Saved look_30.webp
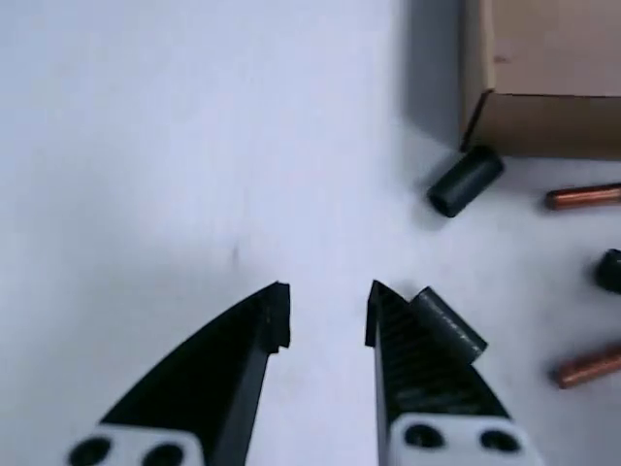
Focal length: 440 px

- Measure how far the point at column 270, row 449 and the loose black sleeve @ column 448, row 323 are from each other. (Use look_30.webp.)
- 92 mm.
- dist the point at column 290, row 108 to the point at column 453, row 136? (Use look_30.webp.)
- 91 mm.
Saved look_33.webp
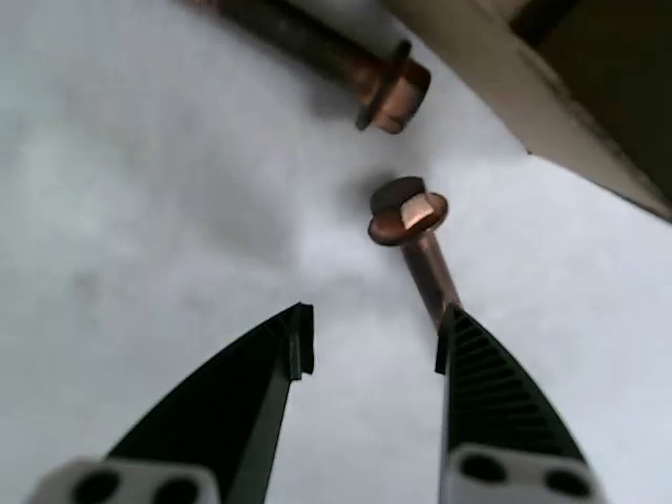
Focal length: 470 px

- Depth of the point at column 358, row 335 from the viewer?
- 148 mm.
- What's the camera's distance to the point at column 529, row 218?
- 136 mm.
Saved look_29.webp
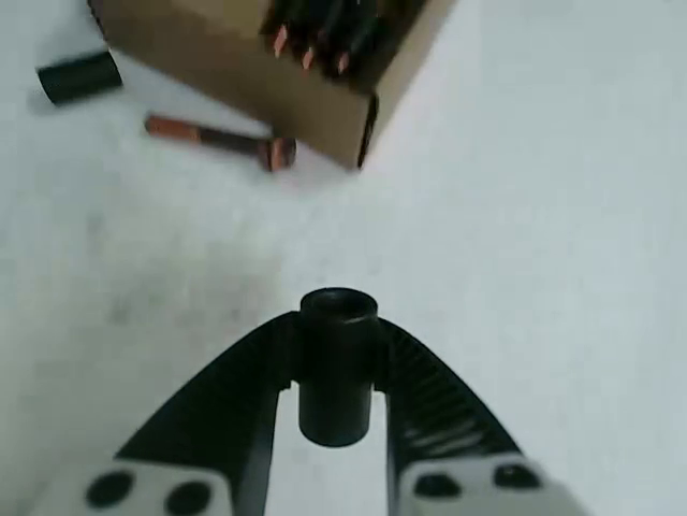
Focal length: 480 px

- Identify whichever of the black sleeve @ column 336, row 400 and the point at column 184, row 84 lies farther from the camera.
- The point at column 184, row 84.
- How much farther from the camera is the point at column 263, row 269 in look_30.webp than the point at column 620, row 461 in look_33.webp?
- 45 mm.
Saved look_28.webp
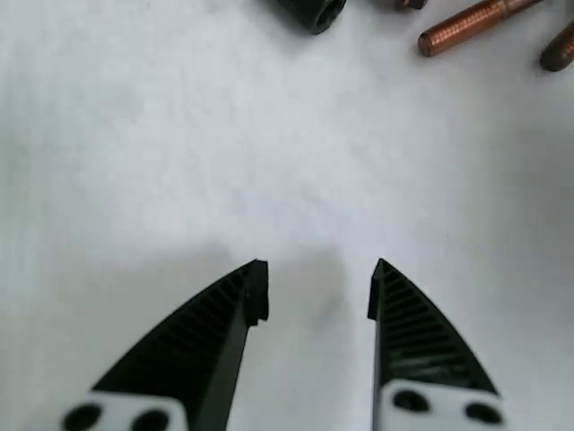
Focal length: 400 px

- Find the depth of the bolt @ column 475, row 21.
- 140 mm.
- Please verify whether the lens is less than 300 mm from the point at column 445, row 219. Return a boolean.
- True
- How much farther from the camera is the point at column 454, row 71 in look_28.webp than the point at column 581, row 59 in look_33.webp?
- 46 mm.
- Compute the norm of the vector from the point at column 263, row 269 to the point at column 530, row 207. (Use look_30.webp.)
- 132 mm.
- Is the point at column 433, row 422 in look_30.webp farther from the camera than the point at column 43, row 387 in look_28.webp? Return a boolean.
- False
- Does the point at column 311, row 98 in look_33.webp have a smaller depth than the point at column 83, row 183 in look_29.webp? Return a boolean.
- True
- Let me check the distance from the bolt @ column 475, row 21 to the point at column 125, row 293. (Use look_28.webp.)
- 153 mm.
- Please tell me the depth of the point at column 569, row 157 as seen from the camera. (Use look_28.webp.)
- 139 mm.
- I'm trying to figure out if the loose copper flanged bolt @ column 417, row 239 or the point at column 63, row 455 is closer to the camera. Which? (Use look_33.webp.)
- The loose copper flanged bolt @ column 417, row 239.
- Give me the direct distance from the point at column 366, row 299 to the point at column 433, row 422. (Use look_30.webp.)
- 128 mm.
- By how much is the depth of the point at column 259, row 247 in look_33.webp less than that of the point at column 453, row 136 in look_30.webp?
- 94 mm.
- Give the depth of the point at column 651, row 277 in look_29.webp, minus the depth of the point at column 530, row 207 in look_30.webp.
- 32 mm.
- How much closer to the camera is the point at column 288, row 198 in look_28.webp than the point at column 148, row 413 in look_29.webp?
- 53 mm.
